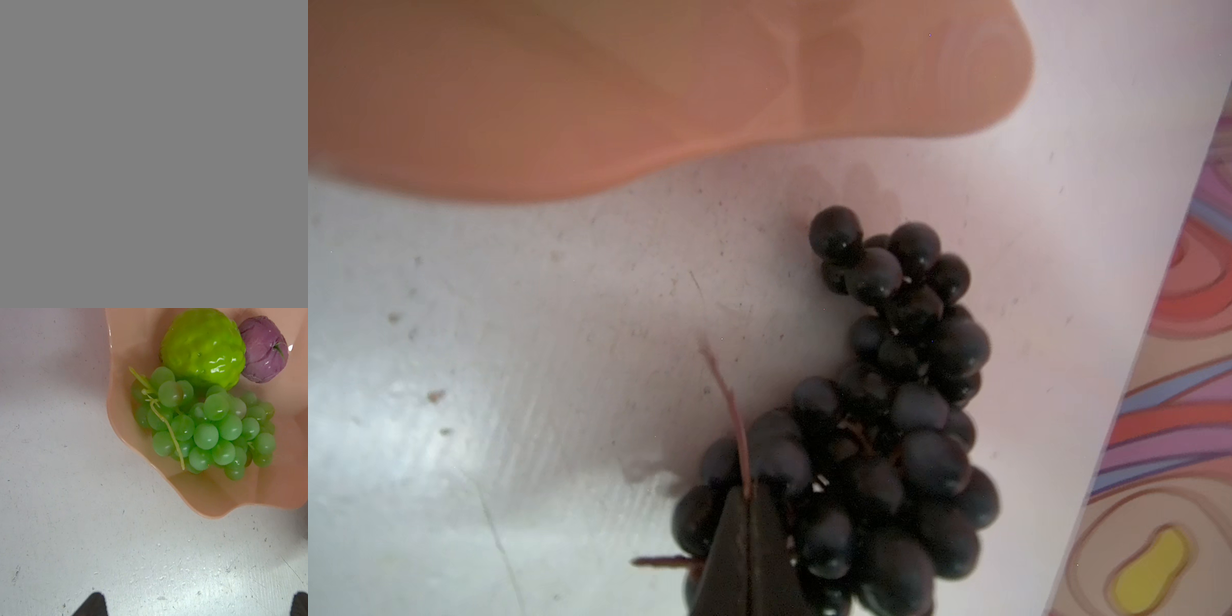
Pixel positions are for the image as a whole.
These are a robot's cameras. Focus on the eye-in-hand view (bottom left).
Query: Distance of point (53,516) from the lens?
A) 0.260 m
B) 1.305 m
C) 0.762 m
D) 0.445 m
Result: A
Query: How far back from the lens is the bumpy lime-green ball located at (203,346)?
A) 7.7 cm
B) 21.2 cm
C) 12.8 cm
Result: B
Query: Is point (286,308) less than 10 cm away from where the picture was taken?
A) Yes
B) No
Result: B
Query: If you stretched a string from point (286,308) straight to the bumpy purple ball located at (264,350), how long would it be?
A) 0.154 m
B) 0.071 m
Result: B
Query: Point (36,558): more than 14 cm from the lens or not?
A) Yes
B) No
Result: A
